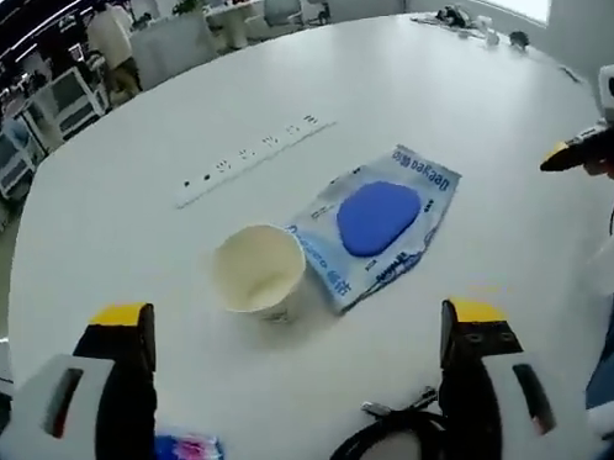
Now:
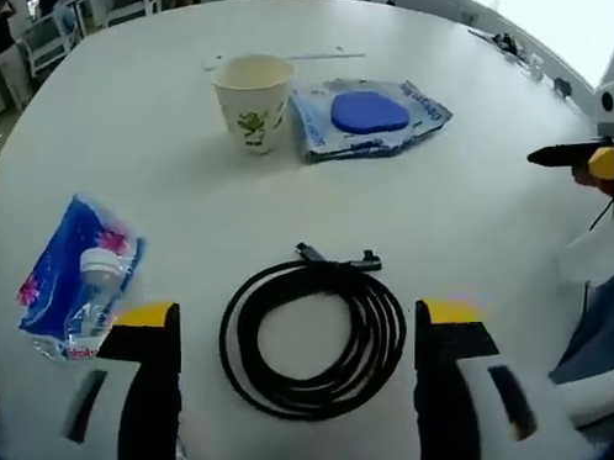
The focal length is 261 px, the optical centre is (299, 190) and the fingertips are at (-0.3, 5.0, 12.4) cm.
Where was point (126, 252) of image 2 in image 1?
out of view
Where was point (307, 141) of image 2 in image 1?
[333, 295]
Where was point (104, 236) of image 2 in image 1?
[182, 450]
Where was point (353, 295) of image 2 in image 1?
[422, 428]
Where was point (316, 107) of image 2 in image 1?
[324, 239]
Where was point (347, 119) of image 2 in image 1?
[360, 241]
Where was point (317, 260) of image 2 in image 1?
[386, 413]
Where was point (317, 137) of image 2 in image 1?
[339, 282]
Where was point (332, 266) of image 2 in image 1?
[399, 413]
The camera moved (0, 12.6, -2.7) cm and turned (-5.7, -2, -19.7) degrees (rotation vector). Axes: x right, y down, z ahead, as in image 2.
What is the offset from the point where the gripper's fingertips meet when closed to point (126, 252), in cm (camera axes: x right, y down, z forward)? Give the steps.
Match in image 1: out of view, so can't triangulate
Depth ≈ 17.4 cm
Right of the camera ≈ -14.1 cm
Down from the camera ≈ 5.0 cm
Offset = (right, down, depth) - fingertips = (-14.1, 5.0, 17.4) - (-0.3, 5.0, 12.4) = (-13.8, 0.0, 5.0) cm
Between the fingers? no
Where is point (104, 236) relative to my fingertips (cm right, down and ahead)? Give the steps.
Match in image 1: (182, 450)
Lens distortion: too large to triangulate
Depth ≈ 17.2 cm
Right of the camera ≈ -16.4 cm
Down from the camera ≈ 3.9 cm
Offset = (right, down, depth) - fingertips = (-16.4, 3.9, 17.2) - (-0.3, 5.0, 12.4) = (-16.1, -1.1, 4.8) cm
Between the fingers? no
